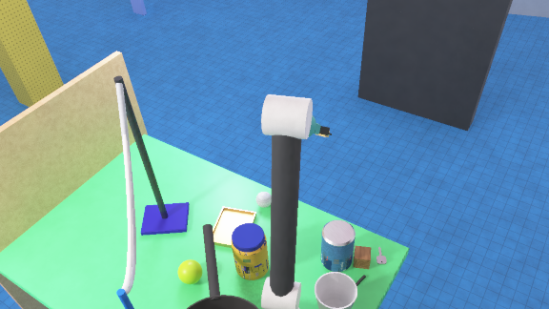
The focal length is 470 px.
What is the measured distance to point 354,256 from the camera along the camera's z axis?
3.586 feet

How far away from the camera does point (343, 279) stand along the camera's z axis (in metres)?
0.98

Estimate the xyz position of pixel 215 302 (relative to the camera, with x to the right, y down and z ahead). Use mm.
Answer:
(-120, 303, 929)

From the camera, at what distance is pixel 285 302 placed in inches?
34.32

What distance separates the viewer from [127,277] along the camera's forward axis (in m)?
0.86

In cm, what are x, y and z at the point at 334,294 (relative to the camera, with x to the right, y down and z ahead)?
(13.2, 30.9, 101.3)

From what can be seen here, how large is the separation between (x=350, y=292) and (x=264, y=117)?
474 mm

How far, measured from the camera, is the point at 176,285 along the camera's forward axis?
3.510 feet

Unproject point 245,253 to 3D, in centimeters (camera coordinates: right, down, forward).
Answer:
(-6.3, 21.5, 99.8)

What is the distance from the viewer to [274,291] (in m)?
0.87

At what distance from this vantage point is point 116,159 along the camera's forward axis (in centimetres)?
140.6

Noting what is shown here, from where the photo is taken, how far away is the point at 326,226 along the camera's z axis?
1.04 metres

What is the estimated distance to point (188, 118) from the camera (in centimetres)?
270.5
